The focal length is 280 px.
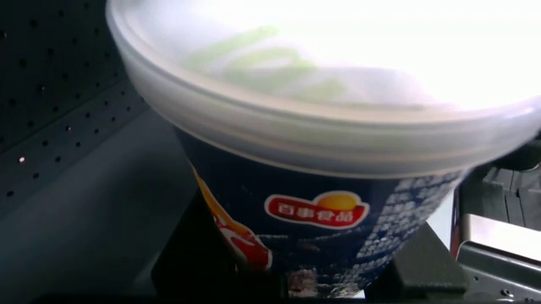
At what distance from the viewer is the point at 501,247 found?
357 mm

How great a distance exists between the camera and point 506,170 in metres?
0.435

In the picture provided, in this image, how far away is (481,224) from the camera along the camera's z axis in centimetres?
37.8

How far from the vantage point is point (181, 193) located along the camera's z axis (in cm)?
28.4

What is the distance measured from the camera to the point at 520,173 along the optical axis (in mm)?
431

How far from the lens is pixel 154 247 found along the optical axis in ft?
0.801

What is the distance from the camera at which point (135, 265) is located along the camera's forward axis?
0.233 meters

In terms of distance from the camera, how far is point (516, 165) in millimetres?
413

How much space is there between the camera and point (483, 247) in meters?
0.359
